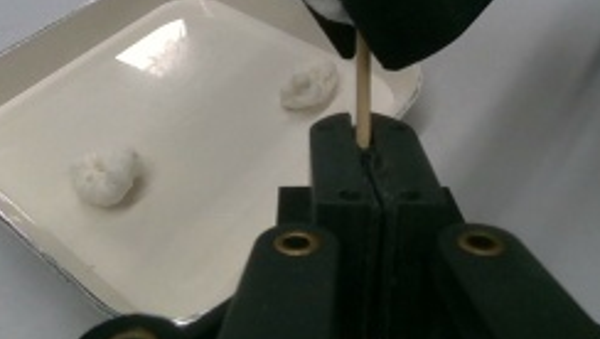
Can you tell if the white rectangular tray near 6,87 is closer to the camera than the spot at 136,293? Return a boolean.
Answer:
false
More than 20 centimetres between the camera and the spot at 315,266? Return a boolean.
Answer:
false
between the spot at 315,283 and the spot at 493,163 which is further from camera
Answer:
the spot at 493,163
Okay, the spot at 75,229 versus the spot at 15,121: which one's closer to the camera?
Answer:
the spot at 75,229
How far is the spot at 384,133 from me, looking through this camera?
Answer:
~9.8 centimetres
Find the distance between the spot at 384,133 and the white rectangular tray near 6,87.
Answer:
~18.7 centimetres
